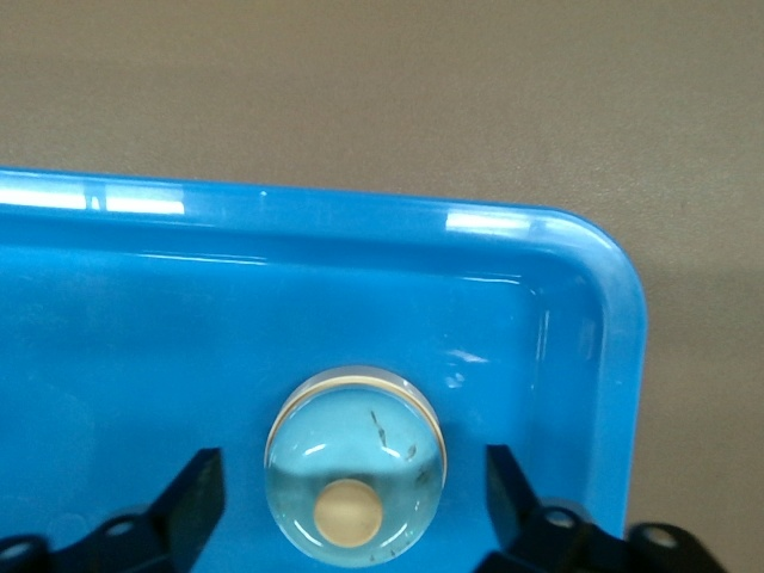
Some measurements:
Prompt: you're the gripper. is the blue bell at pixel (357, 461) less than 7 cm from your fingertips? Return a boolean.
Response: True

